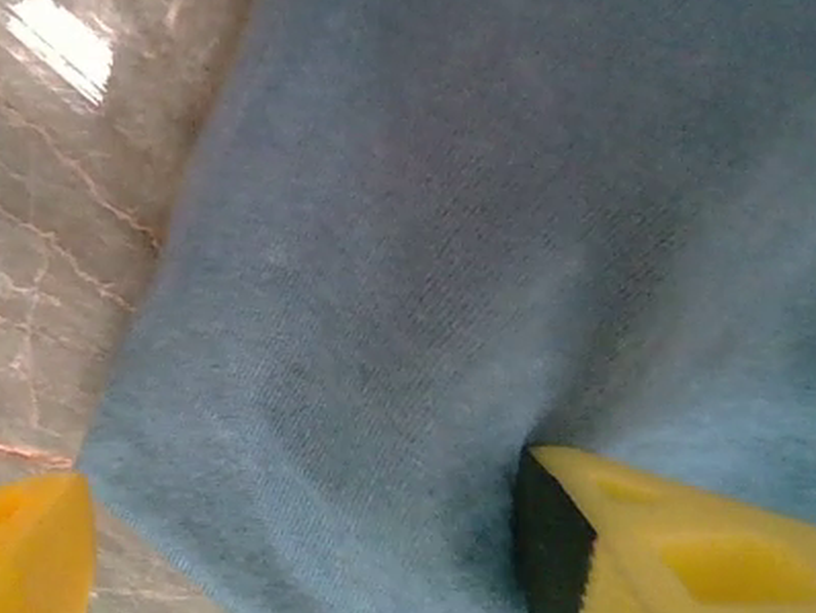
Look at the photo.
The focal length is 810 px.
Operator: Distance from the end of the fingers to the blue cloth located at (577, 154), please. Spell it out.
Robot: five centimetres
